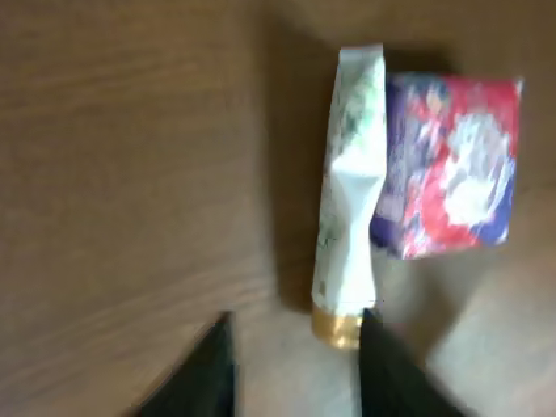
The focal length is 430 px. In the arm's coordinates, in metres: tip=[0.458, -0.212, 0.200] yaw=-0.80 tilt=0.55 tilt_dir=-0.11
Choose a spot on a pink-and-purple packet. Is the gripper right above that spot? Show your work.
Pink-and-purple packet: at (443, 211)
Going straight down, the gripper lands at: (164, 198)
Error right in the picture ≈ 0.188 m
Error up in the picture ≈ -0.012 m
Picture right, in the arm's axes = (cos(yaw), sin(yaw)) = (cos(-0.80), sin(-0.80)) = (0.697, -0.717)
Picture up, in the arm's axes = (-sin(yaw), cos(yaw)) = (0.717, 0.697)
Move = error right × picture right + error up × picture up = 0.188 × (0.697, -0.717) + (-0.012) × (0.717, 0.697) = (0.122, -0.143) m
Goal = tip + move = (0.458, -0.212) + (0.122, -0.143) = (0.580, -0.355) m
Distance to move = √(0.122² + (-0.143)²) = 0.188 m
Lined up (within 0.02 m)? 0.188 ≥ 0.02, so no
